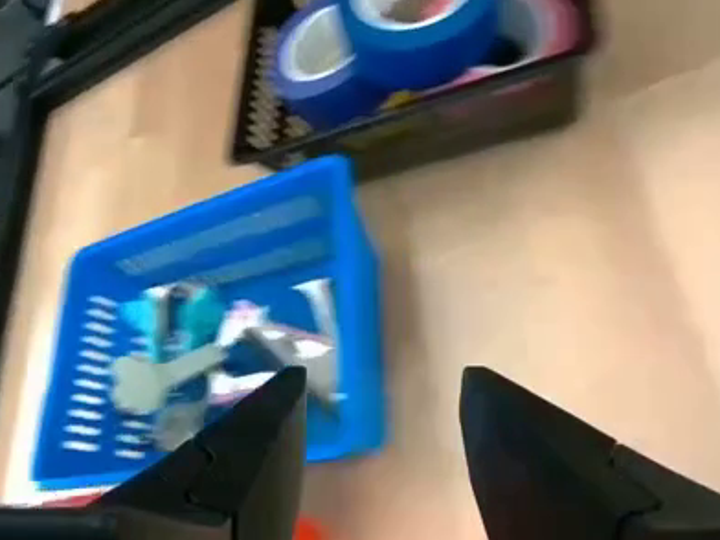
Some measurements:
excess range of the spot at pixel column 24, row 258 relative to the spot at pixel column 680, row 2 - 16 cm
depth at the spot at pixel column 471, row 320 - 24 cm
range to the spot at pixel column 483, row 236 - 25 cm
